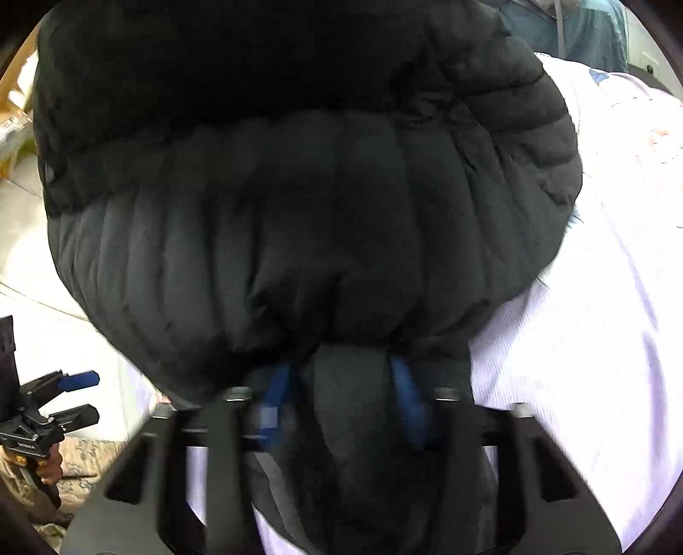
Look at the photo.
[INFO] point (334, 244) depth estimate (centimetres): 8.6
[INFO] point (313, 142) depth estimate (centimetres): 8.6
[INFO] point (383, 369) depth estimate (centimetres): 10.3
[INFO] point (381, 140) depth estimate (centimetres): 9.1
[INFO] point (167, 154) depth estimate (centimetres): 8.2
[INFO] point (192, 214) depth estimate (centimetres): 8.1
